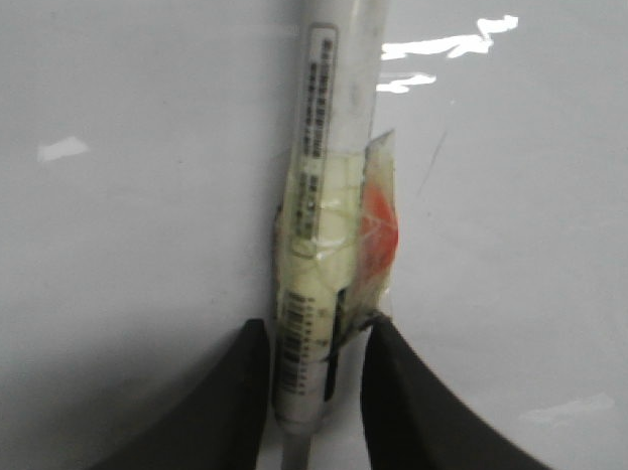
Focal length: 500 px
> What's the distance from my viewpoint to the surface at (286, 458), in inches? No need to be exact. Digits only.
5
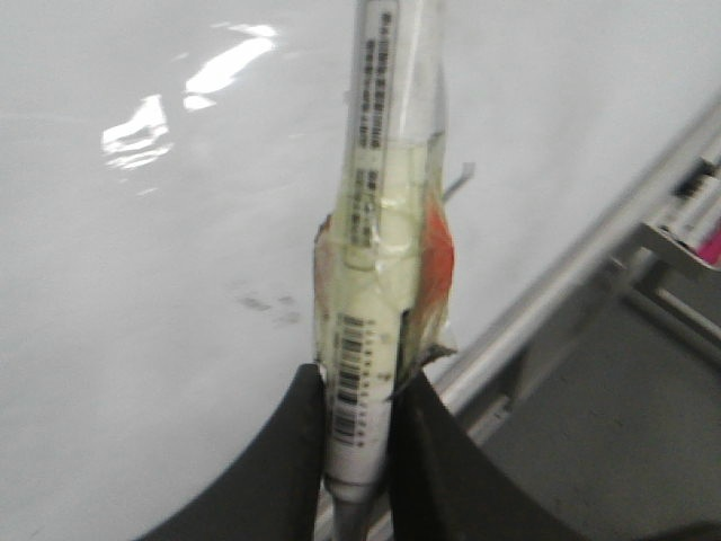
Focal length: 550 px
> What's the distance from my viewpoint to the surface at (357, 160), in inches? No need to be exact. Digits only.
4
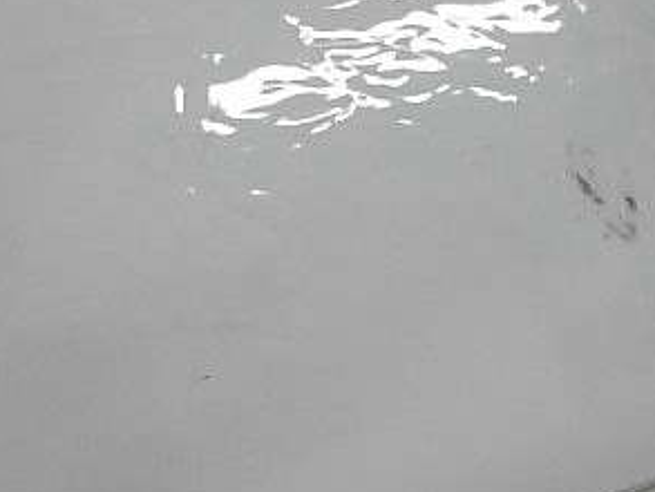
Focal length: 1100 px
> What's the distance from my viewpoint to the surface at (121, 39), in inches? No need to be exact. Digits only.
10
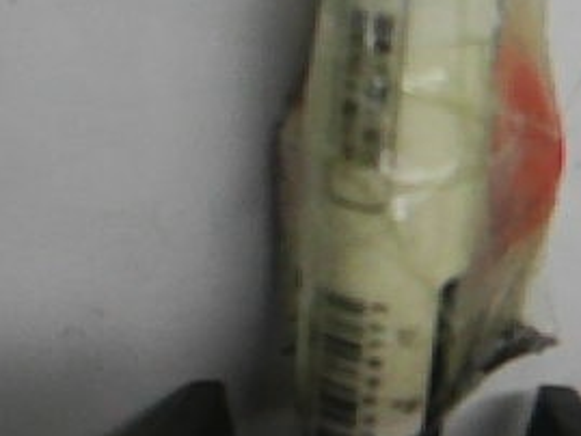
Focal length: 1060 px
> What's the distance from my viewpoint to the surface at (355, 365), in inches? No need to be exact. Digits only.
4
